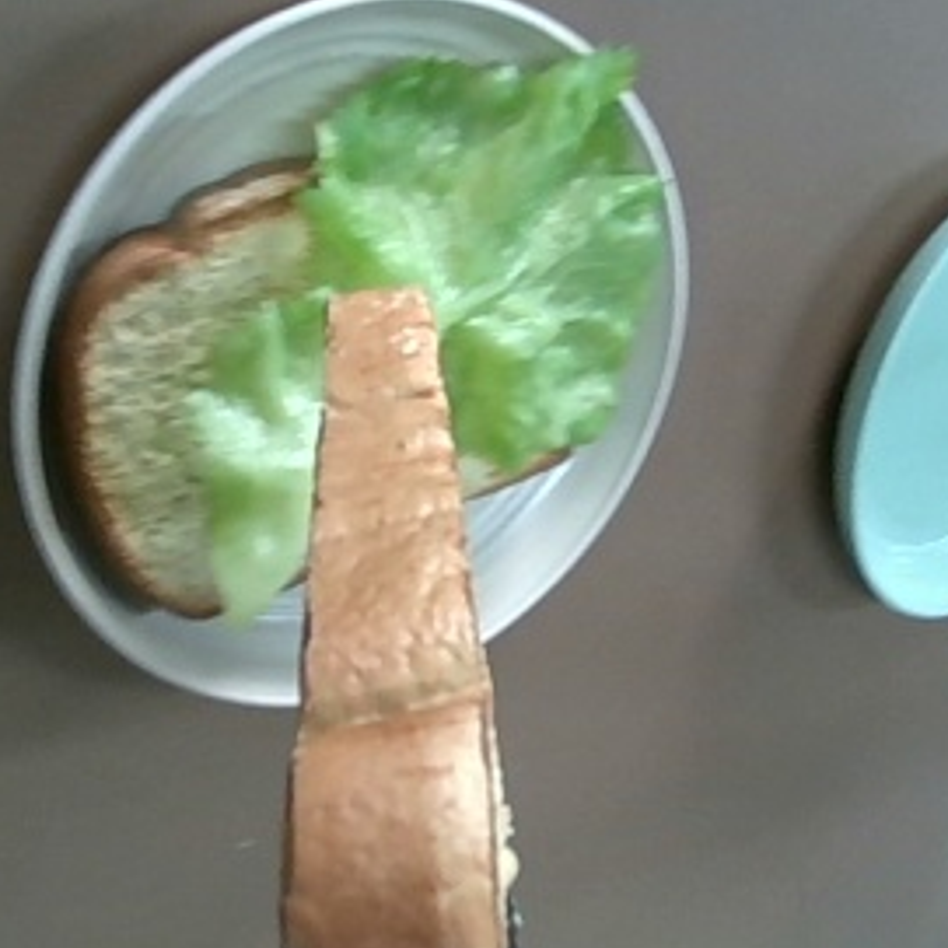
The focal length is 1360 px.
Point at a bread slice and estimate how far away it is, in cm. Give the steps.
Position in the image: (397, 837)
Endpoints: (292, 781), (498, 781)
Size in pixels = 498 - 292 = 206 px
Real size ≈ 1.8 cm
Depth = focal length * real size / size in pixels = 1360 * 1.8 / 206 = 11.9 cm
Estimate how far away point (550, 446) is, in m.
0.374
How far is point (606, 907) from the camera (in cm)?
56.1
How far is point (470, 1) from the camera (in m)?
0.325
